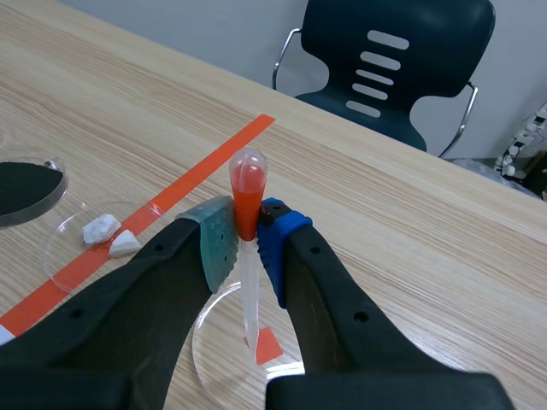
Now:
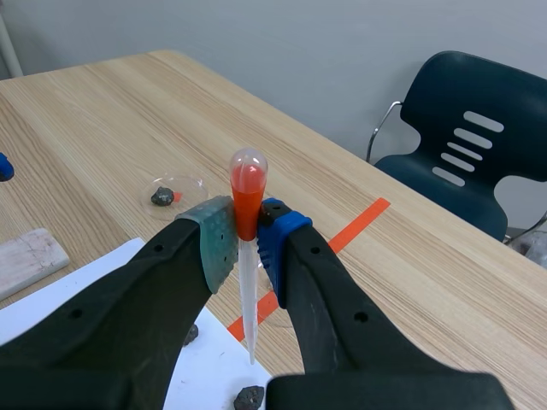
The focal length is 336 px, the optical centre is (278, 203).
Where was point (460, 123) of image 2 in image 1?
[365, 45]
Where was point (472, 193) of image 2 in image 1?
[388, 123]
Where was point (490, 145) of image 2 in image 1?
[398, 66]
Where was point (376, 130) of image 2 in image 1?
[277, 64]
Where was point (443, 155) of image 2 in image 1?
[354, 85]
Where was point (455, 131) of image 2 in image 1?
[362, 55]
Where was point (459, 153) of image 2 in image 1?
[370, 80]
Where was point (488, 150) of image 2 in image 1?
[397, 72]
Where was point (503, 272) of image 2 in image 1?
[416, 179]
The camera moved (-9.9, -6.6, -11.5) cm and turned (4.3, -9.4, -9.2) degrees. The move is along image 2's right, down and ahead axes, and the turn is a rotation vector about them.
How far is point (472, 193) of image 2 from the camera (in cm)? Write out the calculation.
Same point in image 1: (388, 123)
Lens distortion: small
With the camera's turn undone = (388, 123) rotated by (-4.3, 9.4, 9.2) degrees = (461, 168)
Parallax in y = 168 - 193 = -25 px
Pixels from centre = 168 - 203 = -35 px
Depth = (focal length * move down - pixels from centre * move ahead) / parallax = (336 * (-6.6) - (-35) * (-11.5)) / (-25) = (-2217.6 - 402.5) / (-25) = -2620.1 / (-25) = 104.8 cm
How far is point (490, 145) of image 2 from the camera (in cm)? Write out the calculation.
Same point in image 1: (398, 66)
Lens distortion: small
With the camera's turn undone = (398, 66) rotated by (-4.3, 9.4, 9.2) degrees = (480, 111)
Parallax in y = 111 - 145 = -34 px
Pixels from centre = 111 - 203 = -92 px
Depth = (focal length * move down - pixels from centre * move ahead) / parallax = (336 * (-6.6) - (-92) * (-11.5)) / (-34) = (-2217.6 - 1058) / (-34) = -3275.6 / (-34) = 96.3 cm
